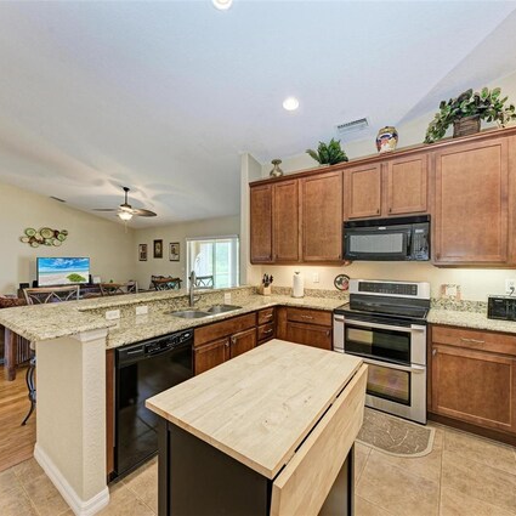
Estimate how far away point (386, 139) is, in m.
2.87
